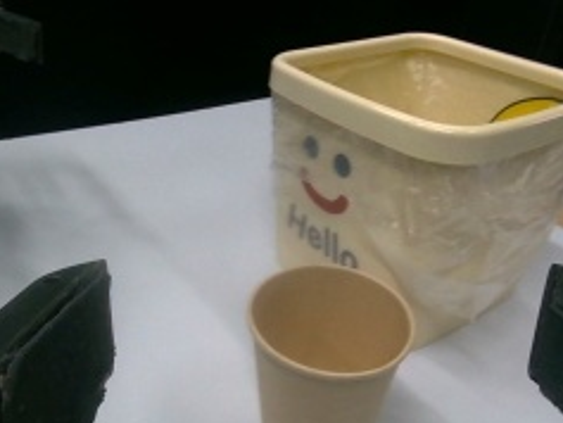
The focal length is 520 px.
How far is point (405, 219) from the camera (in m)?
0.269
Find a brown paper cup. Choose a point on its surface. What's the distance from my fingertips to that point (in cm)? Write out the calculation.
Where the fingertips would meet: pixel (310, 295), depth ≈ 11.2 cm
Brown paper cup: pixel (331, 322), depth ≈ 26.8 cm
Ahead = object depth - fingertip depth = 26.8 - 11.2 = 15.6 cm
Right of the fingertips ≈ 2.3 cm
Down from the fingertips ≈ 2.3 cm
Total distance = √(ahead² + right² + down²) = √(15.6² + 2.3² + 2.3²) = 15.9 cm
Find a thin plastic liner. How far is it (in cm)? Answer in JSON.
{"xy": [440, 226], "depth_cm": 25.8}
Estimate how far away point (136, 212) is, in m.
0.445
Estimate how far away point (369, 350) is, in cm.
26.2
